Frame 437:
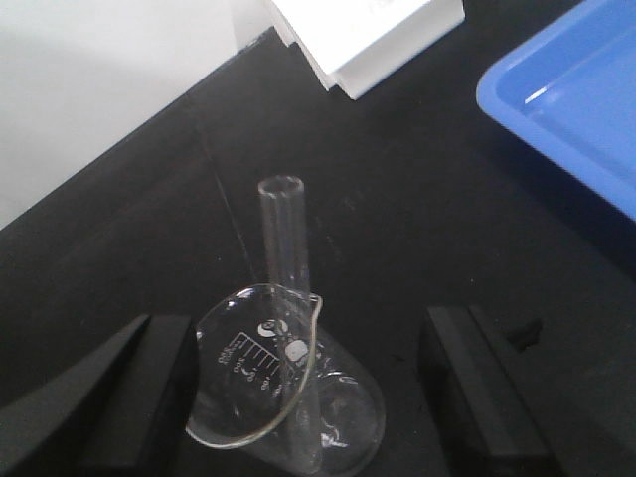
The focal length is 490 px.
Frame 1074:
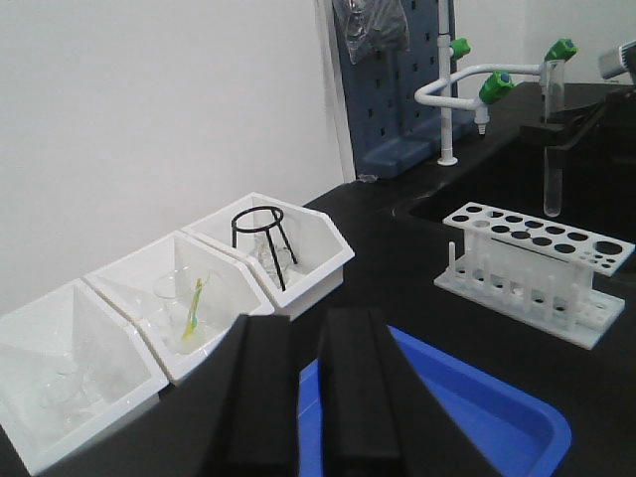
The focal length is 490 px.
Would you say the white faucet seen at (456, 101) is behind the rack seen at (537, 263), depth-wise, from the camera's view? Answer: Yes
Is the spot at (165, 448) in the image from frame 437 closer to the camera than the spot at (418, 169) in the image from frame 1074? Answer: Yes
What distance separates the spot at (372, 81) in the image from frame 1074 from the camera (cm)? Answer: 107.1
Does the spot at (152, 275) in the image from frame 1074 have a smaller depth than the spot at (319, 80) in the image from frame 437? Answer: No
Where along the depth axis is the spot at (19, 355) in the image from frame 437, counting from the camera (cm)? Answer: 51.4
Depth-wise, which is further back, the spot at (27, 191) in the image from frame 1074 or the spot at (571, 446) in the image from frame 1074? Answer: spot at (27, 191) in the image from frame 1074
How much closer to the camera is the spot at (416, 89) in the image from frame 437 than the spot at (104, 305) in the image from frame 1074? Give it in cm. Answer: 18.4
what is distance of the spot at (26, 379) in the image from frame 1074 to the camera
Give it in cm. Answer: 63.2
